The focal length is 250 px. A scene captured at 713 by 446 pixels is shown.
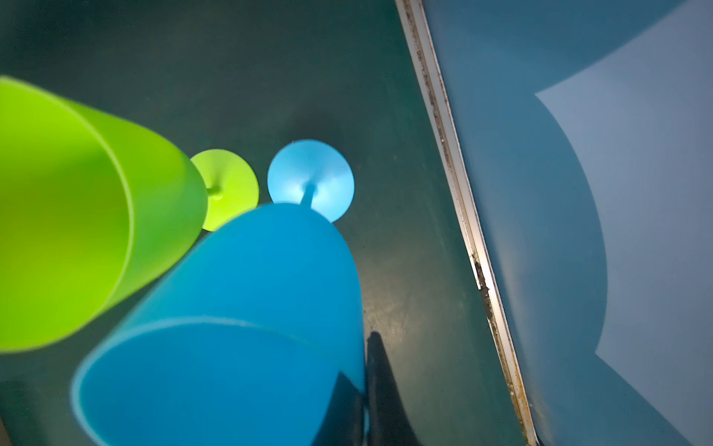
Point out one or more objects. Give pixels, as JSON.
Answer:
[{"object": "standing blue glass", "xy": [231, 309]}]

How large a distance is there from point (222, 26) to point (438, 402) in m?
0.43

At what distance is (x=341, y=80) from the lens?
245 millimetres

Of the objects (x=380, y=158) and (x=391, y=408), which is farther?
(x=380, y=158)

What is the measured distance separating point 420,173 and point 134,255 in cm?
23.0

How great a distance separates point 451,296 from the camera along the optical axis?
278mm

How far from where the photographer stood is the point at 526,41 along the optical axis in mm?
184

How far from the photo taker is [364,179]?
25.7cm

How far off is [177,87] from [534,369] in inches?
19.77

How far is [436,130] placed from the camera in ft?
0.84

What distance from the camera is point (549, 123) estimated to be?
190 millimetres

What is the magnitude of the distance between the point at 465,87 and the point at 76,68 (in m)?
0.37

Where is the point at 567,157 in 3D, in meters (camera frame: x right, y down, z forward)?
(0.155, -0.032, 0.186)

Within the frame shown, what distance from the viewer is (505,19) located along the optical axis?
0.631 ft

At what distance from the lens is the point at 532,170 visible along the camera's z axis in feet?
0.73

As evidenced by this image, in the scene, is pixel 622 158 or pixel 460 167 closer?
pixel 622 158

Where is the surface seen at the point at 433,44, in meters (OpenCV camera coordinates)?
(0.083, -0.167, 0.279)

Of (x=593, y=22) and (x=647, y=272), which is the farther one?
(x=647, y=272)
